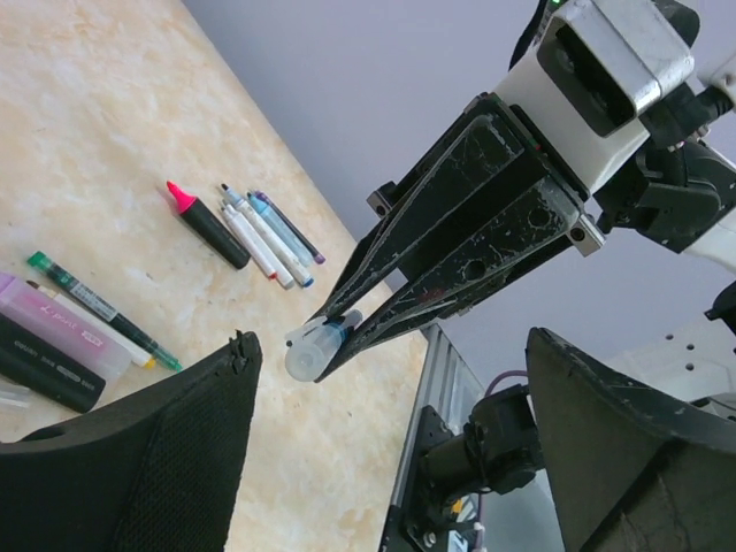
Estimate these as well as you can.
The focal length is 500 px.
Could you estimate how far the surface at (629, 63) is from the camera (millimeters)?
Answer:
~146 mm
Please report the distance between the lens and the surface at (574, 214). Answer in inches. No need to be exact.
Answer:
~7 in
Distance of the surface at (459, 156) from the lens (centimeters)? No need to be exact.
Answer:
~19 cm
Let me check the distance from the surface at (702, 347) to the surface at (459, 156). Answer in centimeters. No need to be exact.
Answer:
~36 cm
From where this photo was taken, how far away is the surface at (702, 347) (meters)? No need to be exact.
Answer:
~0.42 m
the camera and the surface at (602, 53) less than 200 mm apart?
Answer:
yes
